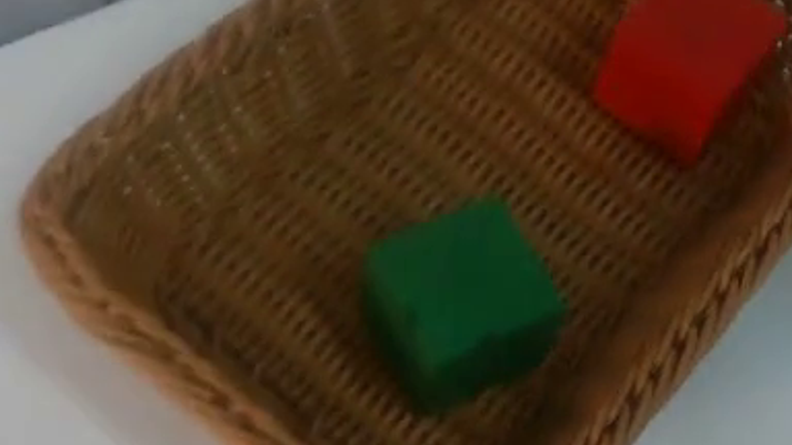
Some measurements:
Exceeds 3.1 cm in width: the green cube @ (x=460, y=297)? yes
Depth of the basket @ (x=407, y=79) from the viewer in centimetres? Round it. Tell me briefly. Roughly 50 cm.
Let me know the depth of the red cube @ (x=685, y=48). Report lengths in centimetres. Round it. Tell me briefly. Roughly 46 cm from the viewpoint.
